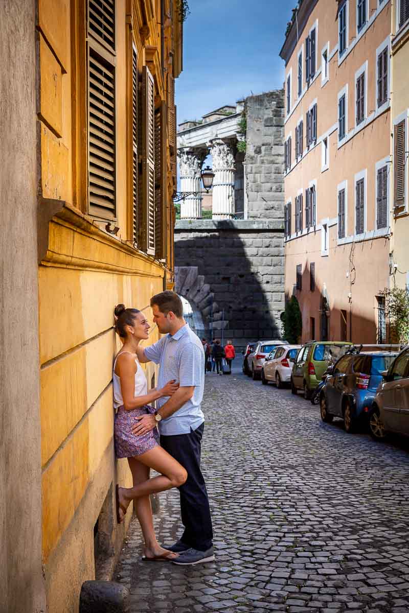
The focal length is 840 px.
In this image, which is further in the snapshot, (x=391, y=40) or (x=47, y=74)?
(x=391, y=40)

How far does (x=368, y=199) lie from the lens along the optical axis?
24.1 meters

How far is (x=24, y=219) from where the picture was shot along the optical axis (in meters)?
2.65

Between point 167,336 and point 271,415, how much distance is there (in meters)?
11.7

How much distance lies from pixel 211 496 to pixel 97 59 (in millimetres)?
5043

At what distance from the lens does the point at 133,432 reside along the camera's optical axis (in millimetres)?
5676

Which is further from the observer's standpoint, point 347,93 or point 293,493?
point 347,93

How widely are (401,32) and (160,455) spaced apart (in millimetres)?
17433

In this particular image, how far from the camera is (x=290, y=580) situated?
5.58 metres

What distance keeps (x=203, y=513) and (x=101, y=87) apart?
9.97 ft

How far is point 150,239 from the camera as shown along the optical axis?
9312mm

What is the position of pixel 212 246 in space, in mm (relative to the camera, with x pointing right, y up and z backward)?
(392, 2974, -41500)

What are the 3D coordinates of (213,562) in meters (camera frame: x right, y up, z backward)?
(0.06, -1.84, -6.03)

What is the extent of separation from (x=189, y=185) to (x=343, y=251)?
24817mm

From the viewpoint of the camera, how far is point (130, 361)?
5508 mm

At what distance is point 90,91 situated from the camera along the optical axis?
4.47 m

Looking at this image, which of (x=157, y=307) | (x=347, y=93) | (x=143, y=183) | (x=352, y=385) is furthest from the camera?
(x=347, y=93)

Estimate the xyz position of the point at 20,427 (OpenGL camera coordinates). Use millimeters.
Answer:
(-566, -373, -2576)

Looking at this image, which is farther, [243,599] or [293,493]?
[293,493]

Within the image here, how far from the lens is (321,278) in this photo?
1256 inches

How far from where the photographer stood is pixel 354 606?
16.5ft

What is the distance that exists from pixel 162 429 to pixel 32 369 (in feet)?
10.7

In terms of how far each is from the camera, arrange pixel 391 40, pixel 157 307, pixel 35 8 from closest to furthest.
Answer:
1. pixel 35 8
2. pixel 157 307
3. pixel 391 40
